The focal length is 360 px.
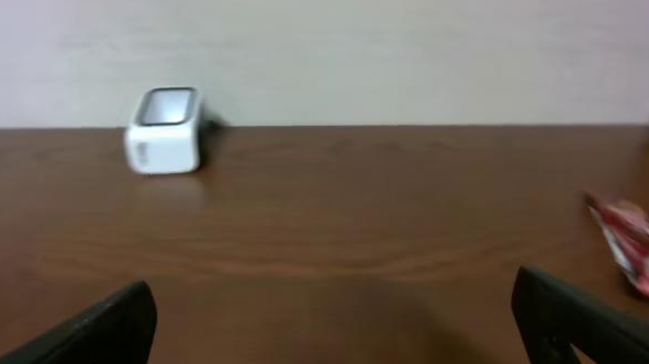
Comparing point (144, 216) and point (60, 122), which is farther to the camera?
point (60, 122)

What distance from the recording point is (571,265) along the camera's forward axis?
32.8 cm

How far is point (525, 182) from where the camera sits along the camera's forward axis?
45.0 cm

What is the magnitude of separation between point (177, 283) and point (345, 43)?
398 mm

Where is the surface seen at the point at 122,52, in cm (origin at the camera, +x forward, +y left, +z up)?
(53.3, 30.7, 19.8)

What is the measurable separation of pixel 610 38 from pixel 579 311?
2.097 feet

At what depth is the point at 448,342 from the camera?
10.45 inches

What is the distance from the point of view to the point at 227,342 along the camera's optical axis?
26.7 centimetres

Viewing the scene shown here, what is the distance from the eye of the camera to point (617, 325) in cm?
6.3

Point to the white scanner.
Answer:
(165,131)

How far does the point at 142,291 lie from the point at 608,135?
0.70 meters

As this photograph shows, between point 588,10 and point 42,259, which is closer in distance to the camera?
point 42,259

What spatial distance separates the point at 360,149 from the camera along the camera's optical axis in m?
0.53

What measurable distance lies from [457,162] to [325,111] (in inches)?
8.73

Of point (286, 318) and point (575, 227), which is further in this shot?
point (575, 227)

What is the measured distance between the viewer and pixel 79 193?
1.441 ft

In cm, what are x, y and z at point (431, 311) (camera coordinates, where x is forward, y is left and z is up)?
(28.8, -8.6, -10.5)

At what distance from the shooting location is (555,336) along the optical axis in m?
0.08
